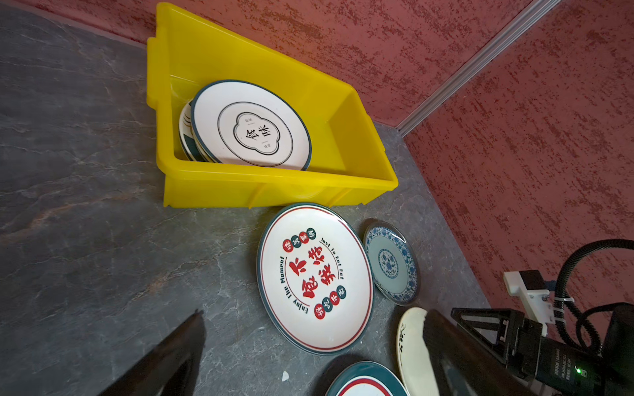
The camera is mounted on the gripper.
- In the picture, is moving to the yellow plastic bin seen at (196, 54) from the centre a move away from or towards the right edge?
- Away from.
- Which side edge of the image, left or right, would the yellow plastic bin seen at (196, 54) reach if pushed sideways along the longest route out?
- Right.
